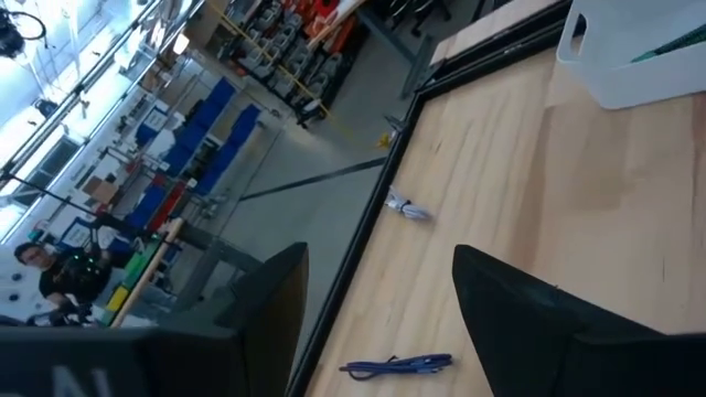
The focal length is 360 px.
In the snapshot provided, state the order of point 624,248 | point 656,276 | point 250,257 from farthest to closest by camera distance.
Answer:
point 250,257 > point 624,248 > point 656,276

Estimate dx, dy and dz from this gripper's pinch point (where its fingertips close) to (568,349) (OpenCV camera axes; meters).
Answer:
(0.026, 0.006, -0.050)

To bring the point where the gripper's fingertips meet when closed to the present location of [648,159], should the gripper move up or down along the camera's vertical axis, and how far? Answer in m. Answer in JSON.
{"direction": "up", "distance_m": 0.057}

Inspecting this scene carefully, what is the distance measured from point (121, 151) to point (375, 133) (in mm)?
3544

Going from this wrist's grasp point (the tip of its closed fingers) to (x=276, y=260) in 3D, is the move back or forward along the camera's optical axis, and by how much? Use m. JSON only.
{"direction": "back", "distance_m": 0.019}

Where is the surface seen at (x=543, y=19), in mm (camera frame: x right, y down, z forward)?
(274, -266, 515)

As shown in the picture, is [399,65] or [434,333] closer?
[434,333]

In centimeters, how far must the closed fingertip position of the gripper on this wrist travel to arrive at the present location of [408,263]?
37.5

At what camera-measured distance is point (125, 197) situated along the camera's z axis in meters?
4.55

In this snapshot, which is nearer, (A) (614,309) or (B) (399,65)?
(A) (614,309)

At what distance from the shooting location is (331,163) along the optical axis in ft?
10.65

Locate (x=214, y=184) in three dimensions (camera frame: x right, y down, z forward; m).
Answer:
(-1.939, -0.237, 4.912)

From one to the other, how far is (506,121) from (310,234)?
7.831 feet

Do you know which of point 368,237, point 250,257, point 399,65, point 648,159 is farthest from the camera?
point 399,65

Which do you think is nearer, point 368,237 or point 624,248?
point 624,248

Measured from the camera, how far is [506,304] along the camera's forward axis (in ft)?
0.25

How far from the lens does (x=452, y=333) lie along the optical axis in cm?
36.5

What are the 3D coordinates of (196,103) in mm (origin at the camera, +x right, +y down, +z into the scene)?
(-2136, -1333, 4794)

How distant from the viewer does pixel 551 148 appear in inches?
15.78

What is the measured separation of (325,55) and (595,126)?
4457 mm

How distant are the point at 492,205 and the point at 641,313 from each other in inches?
7.32

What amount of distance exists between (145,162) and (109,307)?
2.85 metres

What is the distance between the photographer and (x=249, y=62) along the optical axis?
3.99 meters

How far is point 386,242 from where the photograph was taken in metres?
0.54

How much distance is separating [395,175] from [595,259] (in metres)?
0.36

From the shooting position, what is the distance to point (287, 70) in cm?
408.9

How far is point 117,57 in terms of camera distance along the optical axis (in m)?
4.44
